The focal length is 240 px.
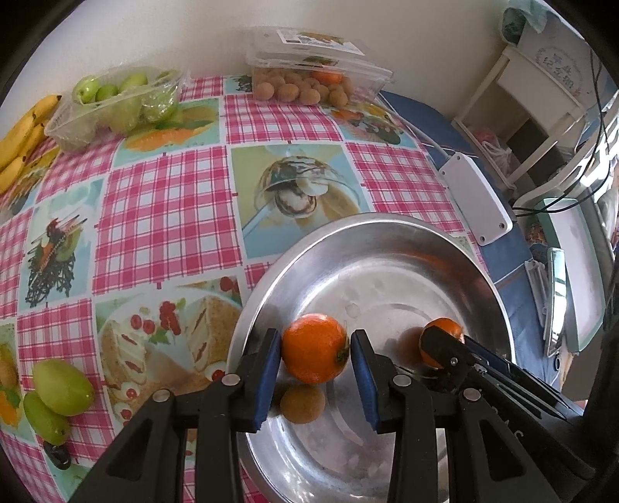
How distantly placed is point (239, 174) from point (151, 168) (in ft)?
0.282

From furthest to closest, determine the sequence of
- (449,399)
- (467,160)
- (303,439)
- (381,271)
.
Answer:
(467,160), (381,271), (303,439), (449,399)

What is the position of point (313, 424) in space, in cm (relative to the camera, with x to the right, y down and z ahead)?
(0.0, 9.7, 12.9)

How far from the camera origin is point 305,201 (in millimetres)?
189

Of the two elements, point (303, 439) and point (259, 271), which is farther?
point (259, 271)

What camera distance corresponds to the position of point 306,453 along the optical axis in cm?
11.9

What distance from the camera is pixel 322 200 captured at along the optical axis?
19.4cm

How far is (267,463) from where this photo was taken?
0.305ft

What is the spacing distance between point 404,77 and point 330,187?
36.1 centimetres

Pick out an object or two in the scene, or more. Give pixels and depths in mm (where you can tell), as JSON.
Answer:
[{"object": "checked tablecloth", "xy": [166, 201], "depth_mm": 157}, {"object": "small brown fruit", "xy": [303, 402], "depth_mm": 115}, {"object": "bananas", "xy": [21, 136]}, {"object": "metal bowl", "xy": [310, 248], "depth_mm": 137}, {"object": "orange", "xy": [314, 347], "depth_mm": 104}]

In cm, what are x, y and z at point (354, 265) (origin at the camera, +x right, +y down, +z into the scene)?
(2.9, -0.5, 16.9)

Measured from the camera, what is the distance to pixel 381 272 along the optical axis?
17.8 centimetres

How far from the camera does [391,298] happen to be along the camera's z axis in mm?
175

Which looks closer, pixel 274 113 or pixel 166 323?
pixel 166 323

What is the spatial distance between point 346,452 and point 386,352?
7.8cm

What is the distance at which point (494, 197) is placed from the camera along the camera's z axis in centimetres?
21.1

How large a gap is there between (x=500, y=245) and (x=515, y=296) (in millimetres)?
75

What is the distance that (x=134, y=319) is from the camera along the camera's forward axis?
0.402 ft
